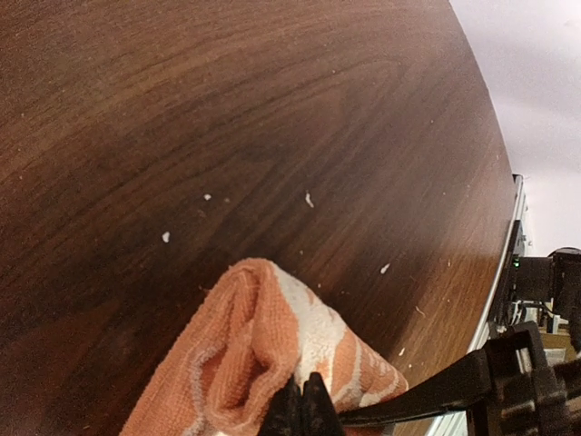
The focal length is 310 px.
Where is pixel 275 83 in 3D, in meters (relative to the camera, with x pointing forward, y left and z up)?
(0.130, 0.010, 0.066)

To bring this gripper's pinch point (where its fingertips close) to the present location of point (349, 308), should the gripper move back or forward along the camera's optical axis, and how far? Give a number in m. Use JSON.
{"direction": "forward", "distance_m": 0.062}

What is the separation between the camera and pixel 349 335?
0.413ft

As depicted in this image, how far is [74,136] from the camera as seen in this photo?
7.9cm

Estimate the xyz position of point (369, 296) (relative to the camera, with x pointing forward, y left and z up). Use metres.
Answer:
(0.166, -0.040, -0.039)

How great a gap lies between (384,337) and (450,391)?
0.070 m

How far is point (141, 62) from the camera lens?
92 millimetres

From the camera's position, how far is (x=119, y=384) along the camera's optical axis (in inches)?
3.35

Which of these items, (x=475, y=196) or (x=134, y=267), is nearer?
(x=134, y=267)

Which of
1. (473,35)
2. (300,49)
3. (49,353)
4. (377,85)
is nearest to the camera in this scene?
(49,353)

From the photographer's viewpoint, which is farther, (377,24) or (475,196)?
(475,196)

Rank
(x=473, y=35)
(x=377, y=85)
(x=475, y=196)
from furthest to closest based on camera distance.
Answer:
(x=473, y=35) > (x=475, y=196) > (x=377, y=85)

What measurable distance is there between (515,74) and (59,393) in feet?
1.833

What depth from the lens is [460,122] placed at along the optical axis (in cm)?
26.8

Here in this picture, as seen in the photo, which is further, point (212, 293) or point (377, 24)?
point (377, 24)

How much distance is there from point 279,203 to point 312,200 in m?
0.019

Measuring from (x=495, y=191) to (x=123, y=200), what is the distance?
0.398 m

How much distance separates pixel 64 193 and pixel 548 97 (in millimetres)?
552

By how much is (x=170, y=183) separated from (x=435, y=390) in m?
0.136

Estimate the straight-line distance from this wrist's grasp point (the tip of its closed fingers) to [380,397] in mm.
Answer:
69

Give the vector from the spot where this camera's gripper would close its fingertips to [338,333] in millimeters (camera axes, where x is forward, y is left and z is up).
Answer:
(26, -15, 9)

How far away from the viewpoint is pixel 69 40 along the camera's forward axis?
74mm

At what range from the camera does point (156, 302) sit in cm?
9.6

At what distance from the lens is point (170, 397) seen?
80mm

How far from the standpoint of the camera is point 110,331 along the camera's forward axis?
3.36 inches

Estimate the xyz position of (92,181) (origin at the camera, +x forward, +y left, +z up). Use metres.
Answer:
(0.084, 0.067, 0.015)

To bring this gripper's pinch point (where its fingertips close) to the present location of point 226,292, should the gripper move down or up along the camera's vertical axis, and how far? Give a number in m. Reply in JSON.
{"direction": "up", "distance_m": 0.030}
